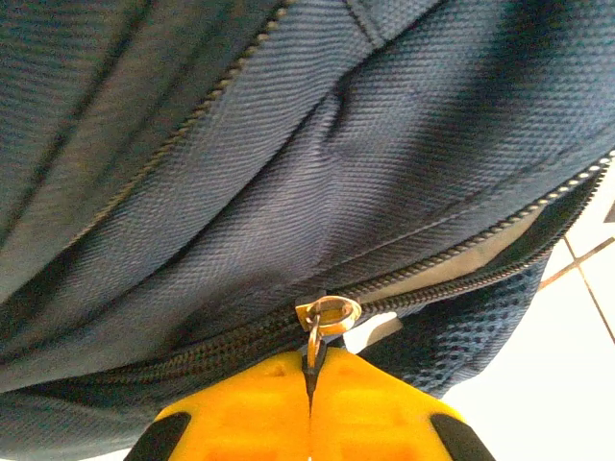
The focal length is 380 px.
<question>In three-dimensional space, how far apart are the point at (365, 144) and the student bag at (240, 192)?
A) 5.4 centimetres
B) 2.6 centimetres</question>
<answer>B) 2.6 centimetres</answer>
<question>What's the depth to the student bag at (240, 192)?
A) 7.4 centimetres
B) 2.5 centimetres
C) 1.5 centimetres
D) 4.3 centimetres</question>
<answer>A) 7.4 centimetres</answer>
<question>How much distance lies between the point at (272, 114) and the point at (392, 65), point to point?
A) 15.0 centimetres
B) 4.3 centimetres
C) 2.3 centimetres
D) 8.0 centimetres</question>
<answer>C) 2.3 centimetres</answer>
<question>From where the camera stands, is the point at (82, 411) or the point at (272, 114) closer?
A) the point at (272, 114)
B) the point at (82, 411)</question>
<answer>A) the point at (272, 114)</answer>
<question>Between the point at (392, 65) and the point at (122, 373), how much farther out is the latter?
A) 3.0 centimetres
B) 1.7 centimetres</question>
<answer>A) 3.0 centimetres</answer>
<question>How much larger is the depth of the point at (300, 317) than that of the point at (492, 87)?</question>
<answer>2.1 centimetres</answer>
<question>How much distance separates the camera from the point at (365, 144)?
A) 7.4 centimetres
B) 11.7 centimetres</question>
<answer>A) 7.4 centimetres</answer>
